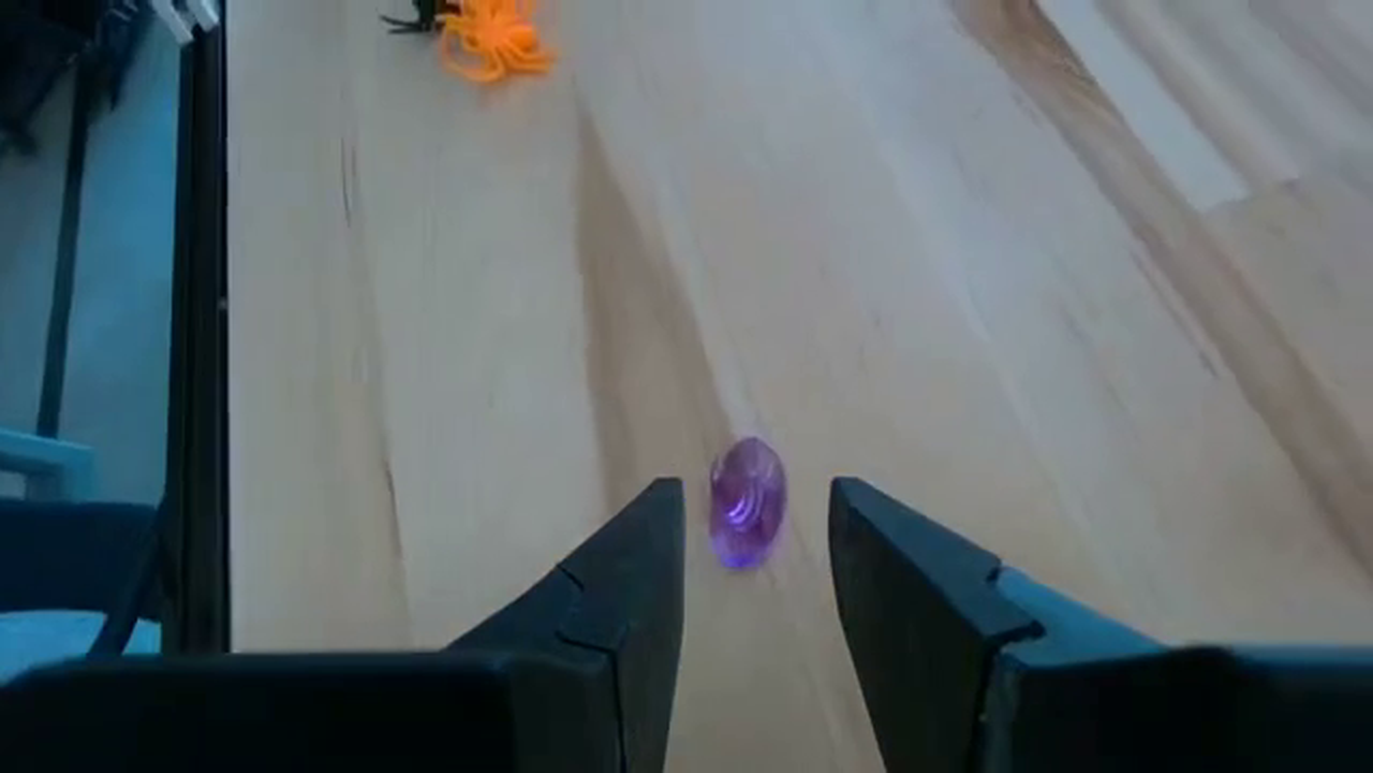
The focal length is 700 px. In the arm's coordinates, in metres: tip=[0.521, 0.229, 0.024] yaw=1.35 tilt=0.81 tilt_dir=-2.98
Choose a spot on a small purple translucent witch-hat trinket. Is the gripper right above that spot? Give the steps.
Small purple translucent witch-hat trinket: pixel (747, 501)
Spot straight below the gripper: (802, 532)
Offset right in the picture ≈ -0.011 m
Offset up in the picture ≈ 0.007 m
Picture right, in the arm's axes = (cos(yaw), sin(yaw)) = (cos(1.35), sin(1.35)) = (0.219, 0.976)
Picture up, in the arm's axes = (-sin(yaw), cos(yaw)) = (-0.976, 0.219)
Move = offset right × picture right + offset up × picture up = -0.011 × (0.219, 0.976) + 0.007 × (-0.976, 0.219) = (-0.009, -0.009) m
New position = tip + move = (0.521, 0.229) + (-0.009, -0.009) = (0.512, 0.220) m
Length of the move = √((-0.009)² + (-0.009)²) = 0.013 m
Lined up (within 0.02 m)? 0.013 < 0.02, so yes
